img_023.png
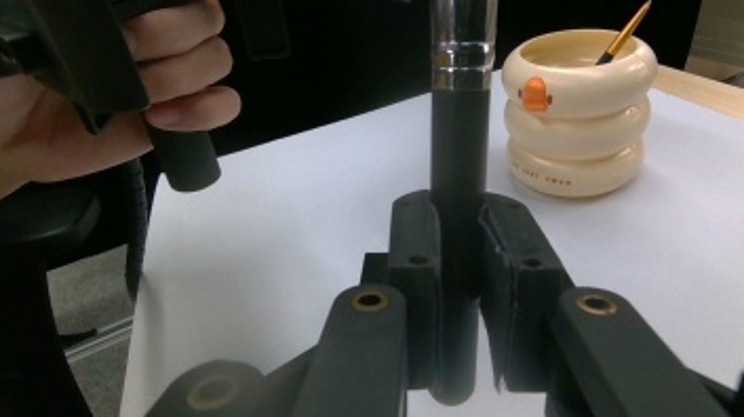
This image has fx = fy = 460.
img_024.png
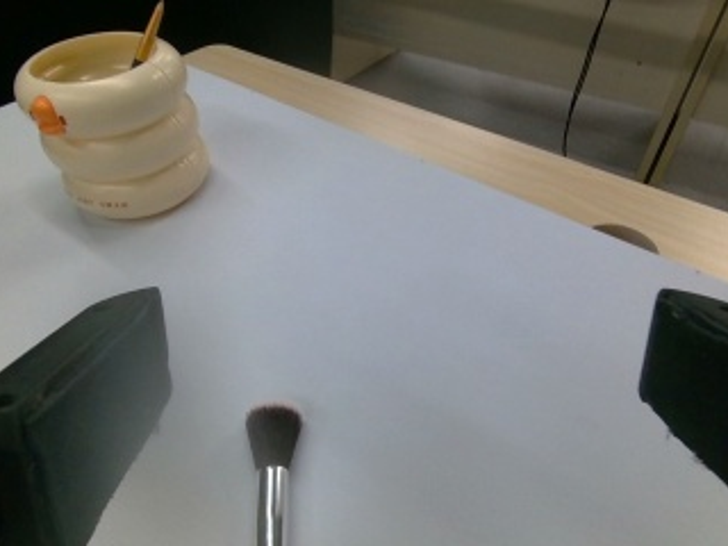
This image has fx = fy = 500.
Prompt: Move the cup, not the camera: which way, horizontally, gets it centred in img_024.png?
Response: Right.

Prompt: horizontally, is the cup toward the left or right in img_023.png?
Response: Right.

